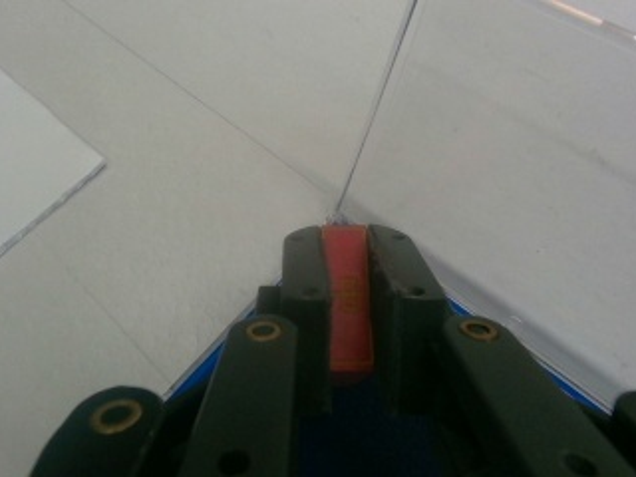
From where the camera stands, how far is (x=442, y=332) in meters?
0.074

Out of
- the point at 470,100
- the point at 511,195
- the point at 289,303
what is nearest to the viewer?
the point at 289,303

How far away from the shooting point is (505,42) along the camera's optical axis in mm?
207

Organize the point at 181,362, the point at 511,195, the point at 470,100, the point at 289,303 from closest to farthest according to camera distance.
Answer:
1. the point at 289,303
2. the point at 181,362
3. the point at 511,195
4. the point at 470,100

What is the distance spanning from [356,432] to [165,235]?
4.03 inches

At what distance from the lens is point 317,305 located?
79 millimetres

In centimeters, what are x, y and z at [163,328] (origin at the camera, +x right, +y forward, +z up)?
(-5.6, 15.4, -3.3)

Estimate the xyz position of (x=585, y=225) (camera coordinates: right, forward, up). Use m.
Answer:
(0.101, 0.165, 0.005)

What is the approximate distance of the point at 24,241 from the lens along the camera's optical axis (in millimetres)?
171

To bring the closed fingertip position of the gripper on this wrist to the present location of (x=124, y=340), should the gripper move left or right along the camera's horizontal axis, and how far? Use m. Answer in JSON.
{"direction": "left", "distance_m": 0.075}

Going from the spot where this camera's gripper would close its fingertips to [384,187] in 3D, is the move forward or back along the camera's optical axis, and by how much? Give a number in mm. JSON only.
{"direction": "forward", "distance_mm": 63}

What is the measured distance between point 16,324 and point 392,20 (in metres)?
0.215

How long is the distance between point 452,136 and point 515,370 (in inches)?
5.51

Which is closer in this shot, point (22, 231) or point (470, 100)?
point (22, 231)

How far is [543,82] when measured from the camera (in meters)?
0.195

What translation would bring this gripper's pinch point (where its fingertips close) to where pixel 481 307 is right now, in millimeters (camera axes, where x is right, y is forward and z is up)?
(52, 41, -16)

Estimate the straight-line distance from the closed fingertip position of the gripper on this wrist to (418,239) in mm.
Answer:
62

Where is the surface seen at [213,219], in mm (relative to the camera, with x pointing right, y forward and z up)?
(-42, 172, 8)

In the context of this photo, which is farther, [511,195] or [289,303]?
[511,195]

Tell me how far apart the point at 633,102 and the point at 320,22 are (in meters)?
0.146

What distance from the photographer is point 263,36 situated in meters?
0.216

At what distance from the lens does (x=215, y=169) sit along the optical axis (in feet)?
0.598

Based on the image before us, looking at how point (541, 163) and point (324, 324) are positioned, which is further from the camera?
point (541, 163)

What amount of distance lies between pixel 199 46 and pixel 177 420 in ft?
0.656

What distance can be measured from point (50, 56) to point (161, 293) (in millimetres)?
150

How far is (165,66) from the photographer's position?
0.688 feet

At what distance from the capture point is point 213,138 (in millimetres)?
189
